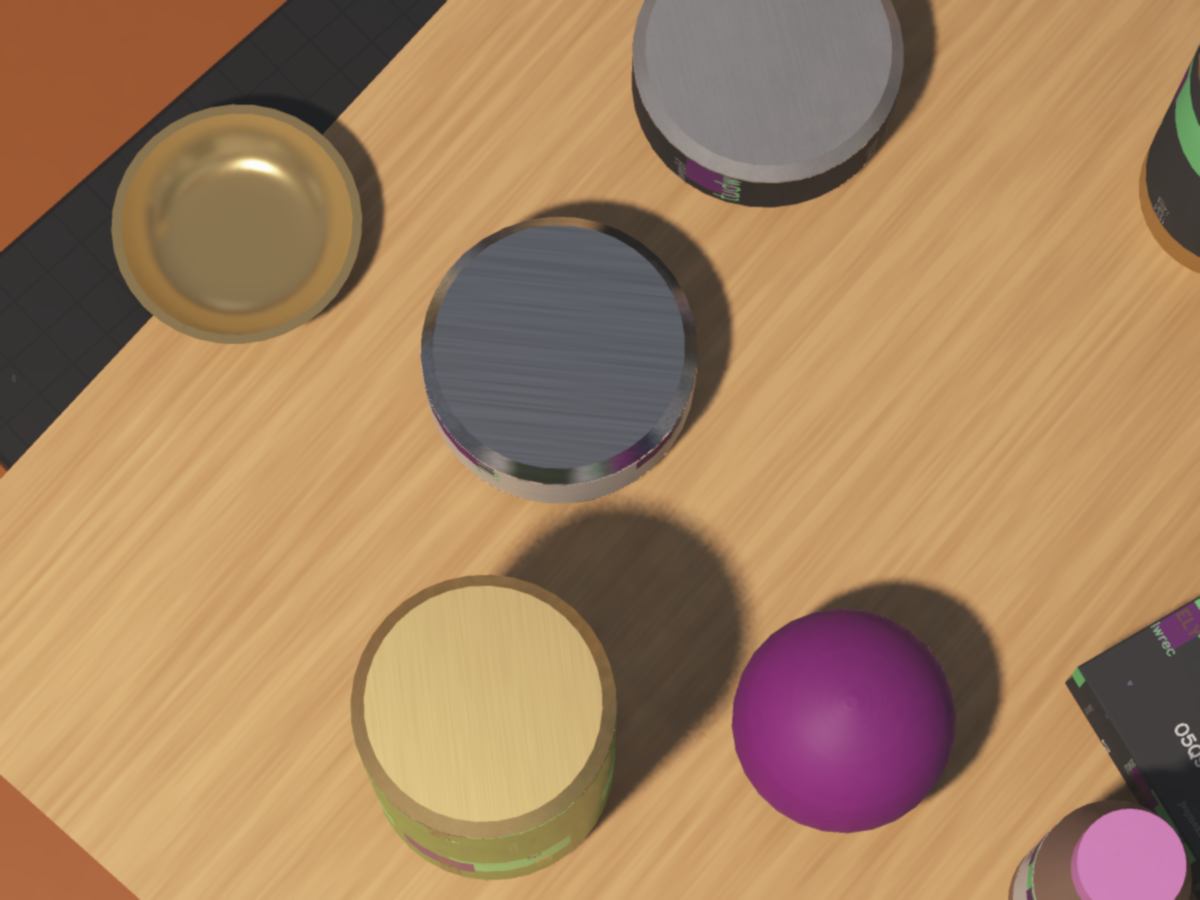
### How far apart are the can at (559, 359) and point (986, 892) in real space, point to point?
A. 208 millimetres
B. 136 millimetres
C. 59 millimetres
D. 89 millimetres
A.

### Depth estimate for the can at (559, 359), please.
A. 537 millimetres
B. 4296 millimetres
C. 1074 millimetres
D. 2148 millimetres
C.

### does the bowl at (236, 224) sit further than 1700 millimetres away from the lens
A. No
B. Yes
A.

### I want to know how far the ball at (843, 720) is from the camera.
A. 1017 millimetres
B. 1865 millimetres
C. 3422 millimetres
A.

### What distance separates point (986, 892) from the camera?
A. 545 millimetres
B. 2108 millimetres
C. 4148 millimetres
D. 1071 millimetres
D.

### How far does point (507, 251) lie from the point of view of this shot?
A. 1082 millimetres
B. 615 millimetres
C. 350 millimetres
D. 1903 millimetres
A.

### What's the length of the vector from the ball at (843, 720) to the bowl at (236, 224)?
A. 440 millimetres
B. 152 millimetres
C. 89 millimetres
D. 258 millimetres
D.

